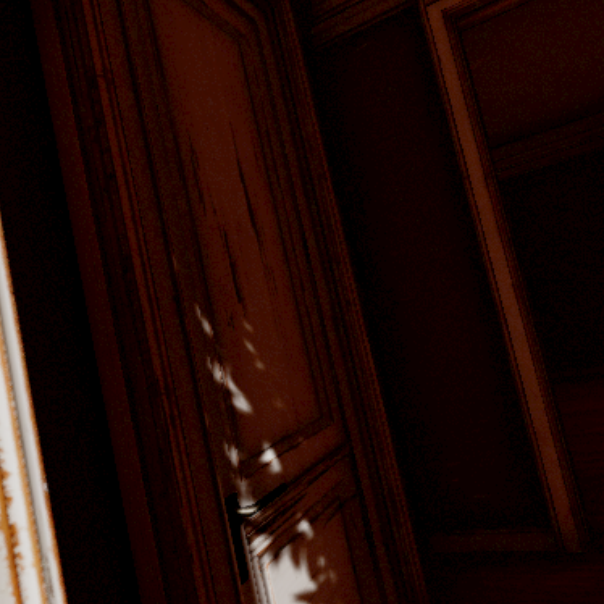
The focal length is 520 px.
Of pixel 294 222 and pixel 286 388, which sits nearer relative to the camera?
pixel 286 388

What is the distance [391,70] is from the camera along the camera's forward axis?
3274mm

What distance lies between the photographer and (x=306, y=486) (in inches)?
79.2

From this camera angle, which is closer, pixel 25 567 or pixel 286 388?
pixel 25 567

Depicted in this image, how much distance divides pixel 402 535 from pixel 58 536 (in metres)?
1.81

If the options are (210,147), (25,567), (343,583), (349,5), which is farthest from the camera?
(349,5)

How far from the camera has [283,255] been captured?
2.35 m

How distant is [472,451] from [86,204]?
266 centimetres

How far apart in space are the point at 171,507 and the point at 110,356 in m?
0.41

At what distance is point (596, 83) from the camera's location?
665 centimetres

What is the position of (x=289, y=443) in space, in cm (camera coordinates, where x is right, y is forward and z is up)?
(-5, 201, -55)

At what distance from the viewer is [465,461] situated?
124 inches

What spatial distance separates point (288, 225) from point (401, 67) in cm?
155

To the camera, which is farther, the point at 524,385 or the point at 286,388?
the point at 524,385

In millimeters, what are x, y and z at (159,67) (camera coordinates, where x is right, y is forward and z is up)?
(-513, 1831, 842)

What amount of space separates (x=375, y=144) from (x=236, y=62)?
1231 mm

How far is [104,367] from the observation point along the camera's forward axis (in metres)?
1.33

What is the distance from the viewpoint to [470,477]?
3.14 metres

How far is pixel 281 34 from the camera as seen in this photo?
8.88ft

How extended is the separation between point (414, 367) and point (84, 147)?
246 cm

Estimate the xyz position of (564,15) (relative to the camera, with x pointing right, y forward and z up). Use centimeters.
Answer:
(242, 478, 266)

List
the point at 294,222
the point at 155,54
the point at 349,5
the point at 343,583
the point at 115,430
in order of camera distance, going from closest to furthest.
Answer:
the point at 115,430 → the point at 155,54 → the point at 343,583 → the point at 294,222 → the point at 349,5

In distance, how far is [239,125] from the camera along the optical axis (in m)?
2.27
